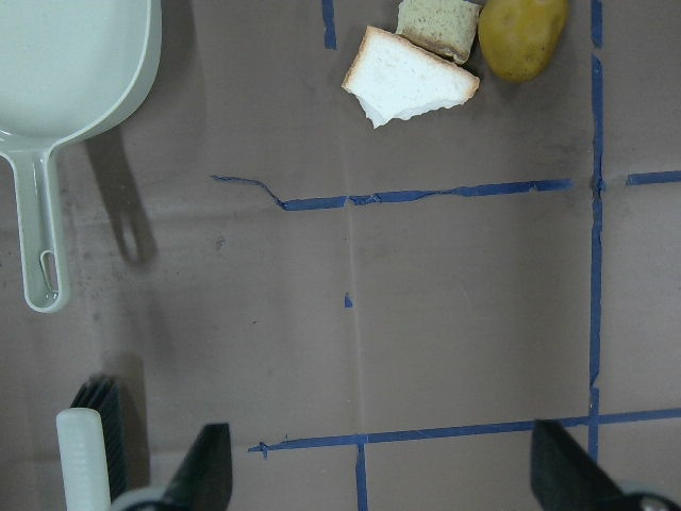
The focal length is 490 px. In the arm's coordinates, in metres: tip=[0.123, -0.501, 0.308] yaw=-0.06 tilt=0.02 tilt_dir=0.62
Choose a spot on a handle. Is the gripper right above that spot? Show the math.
Handle: at (36, 185)
Where the gripper would land: (350, 284)
Offset right in the picture ≈ -0.247 m
Offset up in the picture ≈ 0.095 m
Picture right, in the arm's axes = (cos(yaw), sin(yaw)) = (cos(-0.06), sin(-0.06)) = (0.998, -0.060)
Picture up, in the arm's axes = (-sin(yaw), cos(yaw)) = (0.060, 0.998)
Move = offset right × picture right + offset up × picture up = -0.247 × (0.998, -0.060) + 0.095 × (0.060, 0.998) = (-0.241, 0.110) m
Goal = tip + move = (0.123, -0.501) + (-0.241, 0.110) = (-0.118, -0.391) m
Length of the move = √((-0.241)² + 0.110²) = 0.265 m
Lined up (within 0.02 m)? 0.265 ≥ 0.02, so no
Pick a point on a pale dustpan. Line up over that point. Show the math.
Pale dustpan: at (79, 59)
Where the gripper would land: (350, 284)
Offset right in the picture ≈ -0.236 m
Offset up in the picture ≈ 0.208 m
Picture right, in the arm's axes = (cos(yaw), sin(yaw)) = (cos(-0.06), sin(-0.06)) = (0.998, -0.060)
Picture up, in the arm's axes = (-sin(yaw), cos(yaw)) = (0.060, 0.998)
Move = offset right × picture right + offset up × picture up = -0.236 × (0.998, -0.060) + 0.208 × (0.060, 0.998) = (-0.223, 0.222) m
Goal = tip + move = (0.123, -0.501) + (-0.223, 0.222) = (-0.100, -0.279) m
Length of the move = √((-0.223)² + 0.222²) = 0.315 m
Lined up already (within 0.02 m)? 0.315 ≥ 0.02, so no
